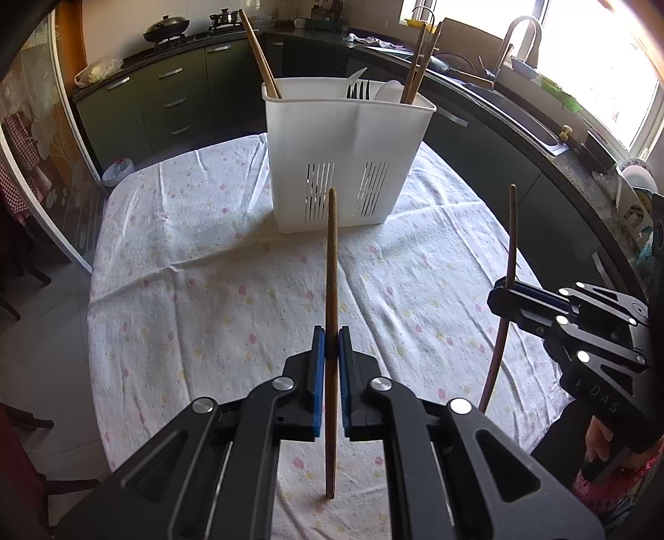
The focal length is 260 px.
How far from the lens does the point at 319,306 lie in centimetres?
24.4

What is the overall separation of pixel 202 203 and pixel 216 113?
5.334 feet

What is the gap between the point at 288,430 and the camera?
6.7cm

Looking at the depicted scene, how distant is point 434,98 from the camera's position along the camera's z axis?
1.904 feet

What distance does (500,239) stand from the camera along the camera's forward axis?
1.074 ft

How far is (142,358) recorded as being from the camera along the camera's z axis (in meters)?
0.192

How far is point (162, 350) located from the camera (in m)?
0.200

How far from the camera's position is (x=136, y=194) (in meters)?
0.302

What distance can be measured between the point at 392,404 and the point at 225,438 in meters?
0.054

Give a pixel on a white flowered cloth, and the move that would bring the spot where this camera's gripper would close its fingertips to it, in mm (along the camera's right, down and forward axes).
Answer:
(207,257), offset (-133, -51, 127)

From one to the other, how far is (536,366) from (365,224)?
0.953 ft

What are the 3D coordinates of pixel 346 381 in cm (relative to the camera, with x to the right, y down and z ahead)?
(0.6, 3.9, 8.5)

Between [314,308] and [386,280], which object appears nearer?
[314,308]

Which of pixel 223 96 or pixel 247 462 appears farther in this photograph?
pixel 223 96

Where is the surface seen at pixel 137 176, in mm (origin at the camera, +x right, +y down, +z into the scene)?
(-331, -165, 325)

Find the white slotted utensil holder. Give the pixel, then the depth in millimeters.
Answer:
(348, 153), 204 millimeters

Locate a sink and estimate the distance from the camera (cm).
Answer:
(515, 114), 65.5 cm

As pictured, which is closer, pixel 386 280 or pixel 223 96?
pixel 386 280

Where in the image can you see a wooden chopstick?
(332, 266)

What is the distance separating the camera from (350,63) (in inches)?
29.77

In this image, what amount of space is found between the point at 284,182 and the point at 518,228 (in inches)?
25.78
